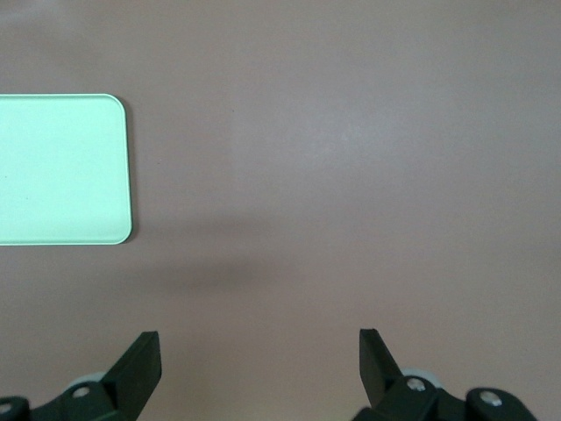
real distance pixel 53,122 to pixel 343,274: 23.0 in
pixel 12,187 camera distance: 23.7 in
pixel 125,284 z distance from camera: 24.8 in
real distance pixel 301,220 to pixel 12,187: 20.5 in
